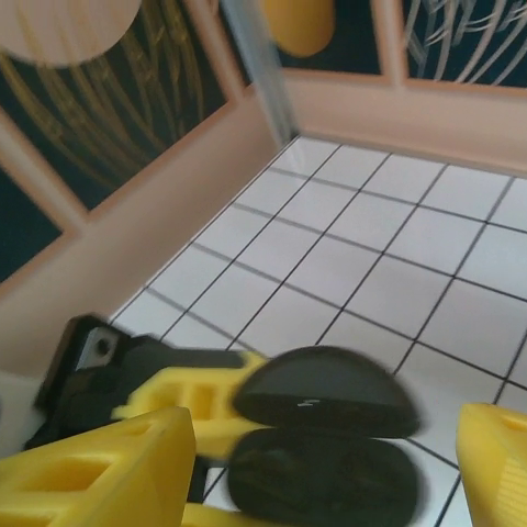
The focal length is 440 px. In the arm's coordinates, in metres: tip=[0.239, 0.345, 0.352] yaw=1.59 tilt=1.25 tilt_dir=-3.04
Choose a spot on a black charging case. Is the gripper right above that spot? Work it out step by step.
Black charging case: pixel (316, 469)
Where the gripper would land: (338, 450)
Error right in the picture ≈ -0.005 m
Error up in the picture ≈ -0.004 m
Picture right, in the arm's axes = (cos(yaw), sin(yaw)) = (cos(1.59), sin(1.59)) = (-0.019, 1.000)
Picture up, in the arm's axes = (-sin(yaw), cos(yaw)) = (-1.000, -0.019)
Move = error right × picture right + error up × picture up = -0.005 × (-0.019, 1.000) + (-0.004) × (-1.000, -0.019) = (0.004, -0.005) m
New position = tip + move = (0.239, 0.345) + (0.004, -0.005) = (0.243, 0.340) m
Distance to move = √(0.004² + (-0.005)²) = 0.006 m
Lined up (within 0.02 m)? 0.006 < 0.02, so yes
